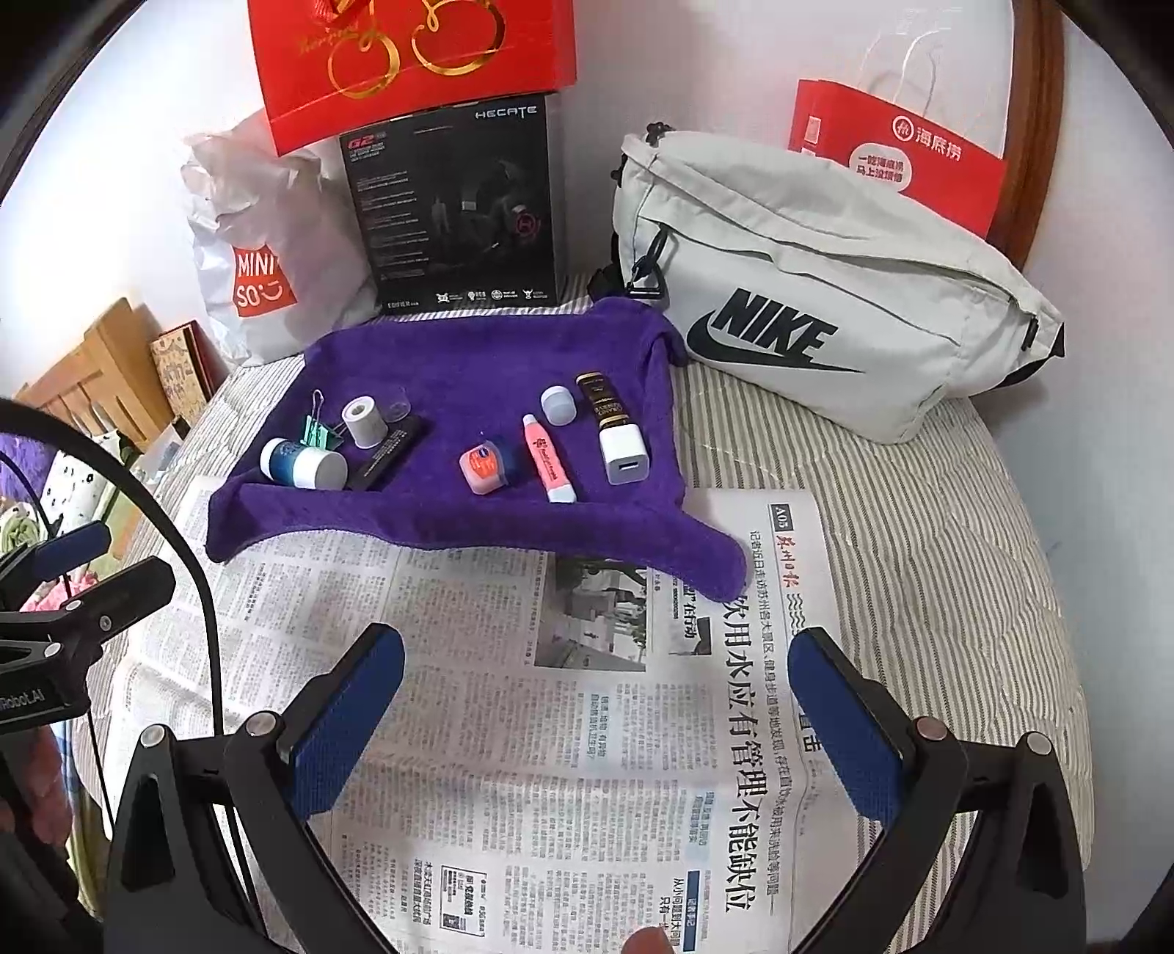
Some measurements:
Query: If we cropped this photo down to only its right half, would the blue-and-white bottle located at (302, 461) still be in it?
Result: no
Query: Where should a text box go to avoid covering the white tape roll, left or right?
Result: right
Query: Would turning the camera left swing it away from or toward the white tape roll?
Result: toward
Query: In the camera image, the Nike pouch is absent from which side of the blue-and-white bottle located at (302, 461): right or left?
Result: left
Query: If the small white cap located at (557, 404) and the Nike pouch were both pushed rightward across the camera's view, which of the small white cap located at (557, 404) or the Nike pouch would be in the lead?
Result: the Nike pouch
